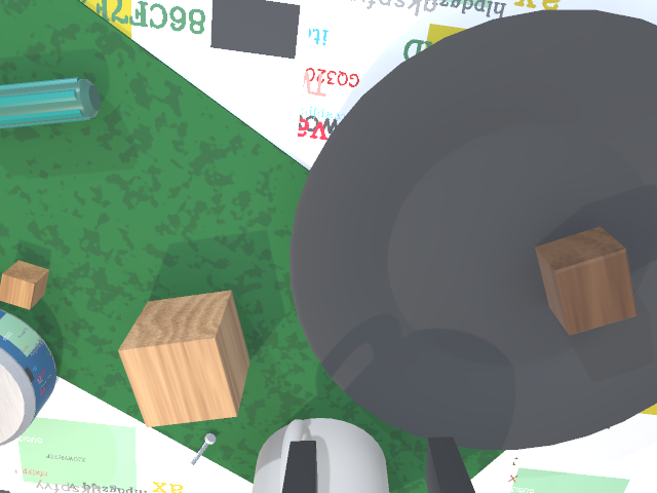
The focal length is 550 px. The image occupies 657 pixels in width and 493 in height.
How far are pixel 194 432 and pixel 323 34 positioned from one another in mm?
261

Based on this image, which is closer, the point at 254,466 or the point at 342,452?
the point at 342,452

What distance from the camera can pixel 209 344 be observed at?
27.9 cm

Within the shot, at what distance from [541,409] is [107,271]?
10.75 inches

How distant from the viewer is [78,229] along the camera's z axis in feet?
1.013

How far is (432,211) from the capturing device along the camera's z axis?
29.8 centimetres

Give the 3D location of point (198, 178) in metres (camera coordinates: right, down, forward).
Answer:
(-0.069, -0.036, 0.296)

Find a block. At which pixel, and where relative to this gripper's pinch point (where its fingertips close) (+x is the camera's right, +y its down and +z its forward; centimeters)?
(187, 359), offset (-8.3, 0.1, 13.6)

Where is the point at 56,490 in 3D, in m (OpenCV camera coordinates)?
(-0.192, 0.173, 0.393)

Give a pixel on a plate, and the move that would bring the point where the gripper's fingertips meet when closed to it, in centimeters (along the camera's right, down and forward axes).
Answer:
[469, 223], offset (6.5, -6.9, 15.4)

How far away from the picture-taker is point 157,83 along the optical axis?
276 millimetres

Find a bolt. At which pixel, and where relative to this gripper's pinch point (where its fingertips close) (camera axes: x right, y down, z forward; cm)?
(208, 441), offset (-8.9, 7.0, 21.4)

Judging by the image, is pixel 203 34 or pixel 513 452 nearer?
pixel 203 34

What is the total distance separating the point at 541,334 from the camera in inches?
12.97

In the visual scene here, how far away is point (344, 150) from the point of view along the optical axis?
10.73 inches

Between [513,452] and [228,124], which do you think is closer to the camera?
[228,124]

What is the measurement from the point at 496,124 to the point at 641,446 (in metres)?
0.250

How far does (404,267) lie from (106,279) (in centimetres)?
17.2

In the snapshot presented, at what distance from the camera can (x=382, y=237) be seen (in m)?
0.303

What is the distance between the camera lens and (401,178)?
0.945 ft
